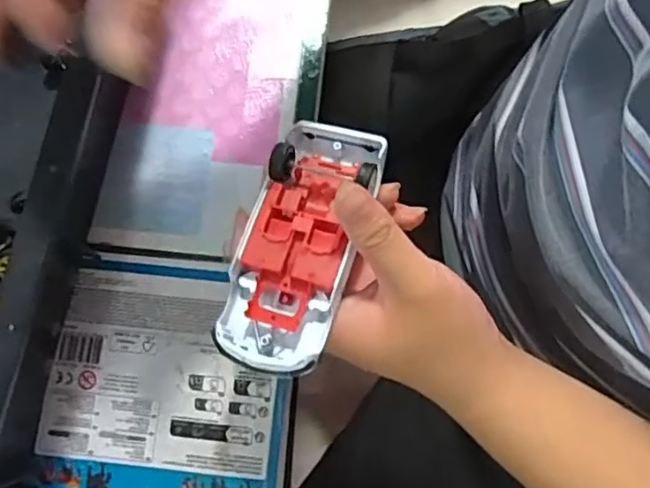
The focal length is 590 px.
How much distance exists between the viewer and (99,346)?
0.346 metres

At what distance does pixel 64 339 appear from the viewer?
0.347 metres

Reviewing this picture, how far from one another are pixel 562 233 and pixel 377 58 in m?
0.322

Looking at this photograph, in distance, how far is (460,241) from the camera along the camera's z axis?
435 millimetres

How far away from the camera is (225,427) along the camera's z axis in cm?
33.8

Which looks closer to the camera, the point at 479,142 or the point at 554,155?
the point at 554,155

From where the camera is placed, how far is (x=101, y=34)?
0.686 feet

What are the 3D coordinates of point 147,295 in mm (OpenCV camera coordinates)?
(-107, 31, 354)

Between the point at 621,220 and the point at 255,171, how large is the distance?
0.676ft

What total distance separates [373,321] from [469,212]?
166 mm

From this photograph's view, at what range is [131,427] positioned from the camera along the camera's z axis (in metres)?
0.337

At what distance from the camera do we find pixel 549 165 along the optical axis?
0.328m

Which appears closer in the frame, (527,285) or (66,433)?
(66,433)

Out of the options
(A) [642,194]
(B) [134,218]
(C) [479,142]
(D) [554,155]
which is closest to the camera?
(A) [642,194]

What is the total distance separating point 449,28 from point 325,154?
0.292 m

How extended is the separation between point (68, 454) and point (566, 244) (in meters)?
0.302

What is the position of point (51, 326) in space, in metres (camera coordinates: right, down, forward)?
(-0.156, 0.047, 0.334)

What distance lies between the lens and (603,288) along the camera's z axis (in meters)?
0.317

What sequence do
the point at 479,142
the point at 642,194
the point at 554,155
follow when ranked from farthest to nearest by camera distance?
the point at 479,142, the point at 554,155, the point at 642,194

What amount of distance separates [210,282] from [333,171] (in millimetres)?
105

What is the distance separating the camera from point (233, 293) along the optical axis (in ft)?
0.962

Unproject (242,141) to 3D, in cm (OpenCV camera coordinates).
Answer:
(-5.3, -6.6, 37.8)

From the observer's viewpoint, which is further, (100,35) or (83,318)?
(83,318)
